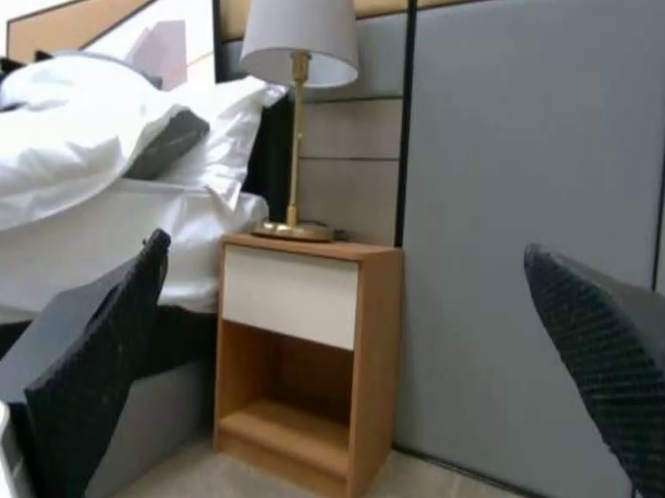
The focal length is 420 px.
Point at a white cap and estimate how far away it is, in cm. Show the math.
Pixel: (303, 9)
Endpoints: (248, 21), (355, 21)
Span in pixels = 355 - 248 = 107 px
Physical span ~ 25.6 cm
Depth = focal length * physical span / span in pixels = 420 * 25.6 / 107 = 100.5 cm
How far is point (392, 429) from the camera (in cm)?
112.4
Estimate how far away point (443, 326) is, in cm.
106.5
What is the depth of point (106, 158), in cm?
75.6
